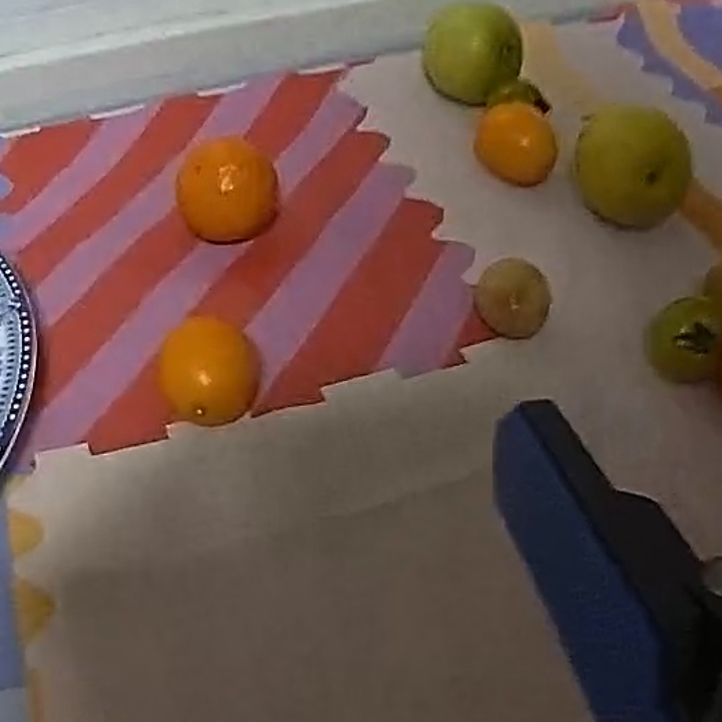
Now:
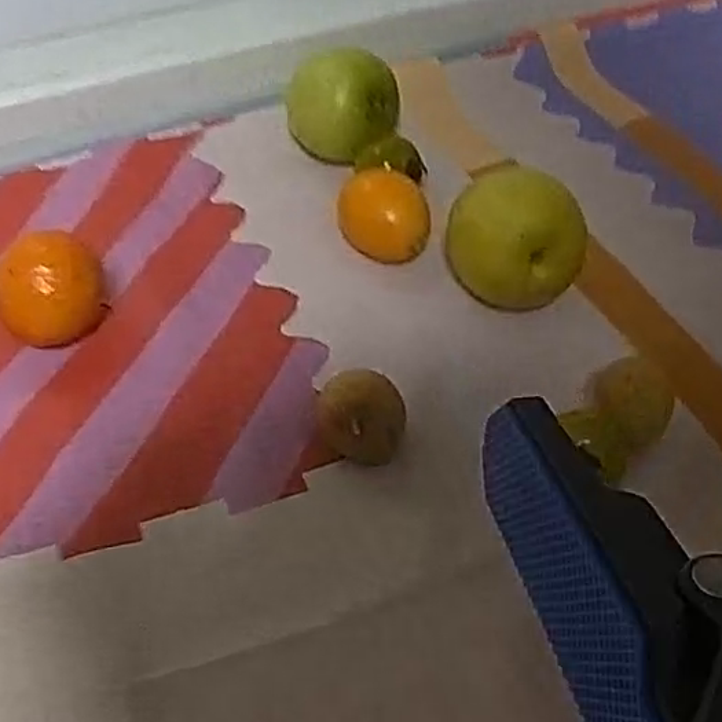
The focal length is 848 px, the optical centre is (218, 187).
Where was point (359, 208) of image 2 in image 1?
[495, 135]
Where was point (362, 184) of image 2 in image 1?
[497, 115]
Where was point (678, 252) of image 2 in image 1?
out of view
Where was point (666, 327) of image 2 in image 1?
out of view
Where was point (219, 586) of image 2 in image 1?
[397, 438]
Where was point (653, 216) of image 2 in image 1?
out of view
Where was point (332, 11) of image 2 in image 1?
out of view
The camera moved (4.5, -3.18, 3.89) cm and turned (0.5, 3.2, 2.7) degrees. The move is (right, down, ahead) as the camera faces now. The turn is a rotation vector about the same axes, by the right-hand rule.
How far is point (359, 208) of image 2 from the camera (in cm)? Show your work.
Match in image 1: (495, 135)
Lens distortion: too large to triangulate
Estimated depth ≈ 30.9 cm
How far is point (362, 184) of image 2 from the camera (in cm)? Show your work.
Match in image 1: (497, 115)
Lens distortion: too large to triangulate
Estimated depth ≈ 31.2 cm
